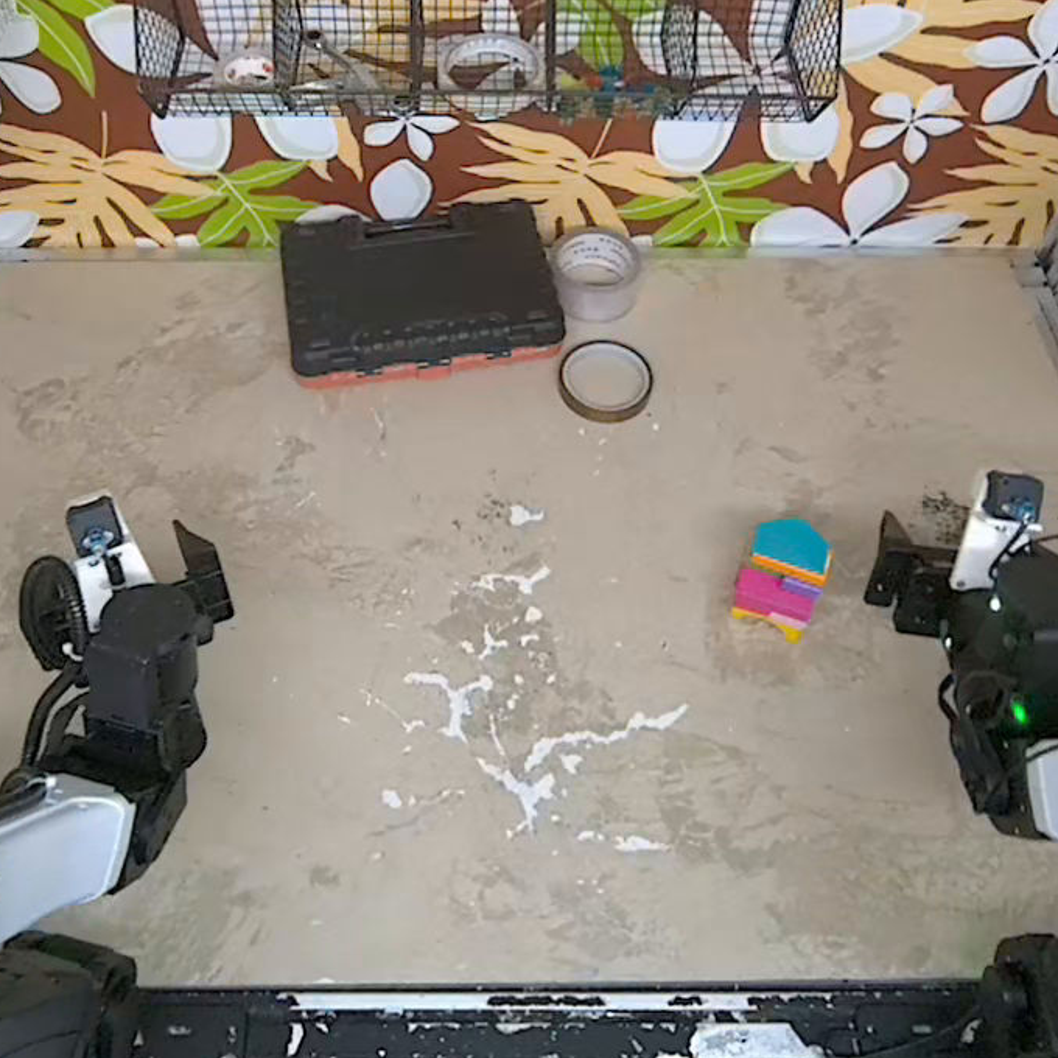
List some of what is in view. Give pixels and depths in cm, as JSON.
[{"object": "magenta wood block", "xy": [753, 592], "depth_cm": 91.7}, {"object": "brown tape roll", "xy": [596, 381], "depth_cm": 111.7}, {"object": "white tape roll in basket", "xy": [481, 58], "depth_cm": 100.7}, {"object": "black tool case", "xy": [369, 301], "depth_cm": 113.4}]
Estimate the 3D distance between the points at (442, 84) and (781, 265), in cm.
45.8
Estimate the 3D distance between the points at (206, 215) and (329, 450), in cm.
33.4
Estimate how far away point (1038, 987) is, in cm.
65.4
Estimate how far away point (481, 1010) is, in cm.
78.6
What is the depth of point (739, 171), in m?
1.187
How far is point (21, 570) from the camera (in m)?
0.991
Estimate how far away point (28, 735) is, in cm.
71.3
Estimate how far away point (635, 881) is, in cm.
84.3
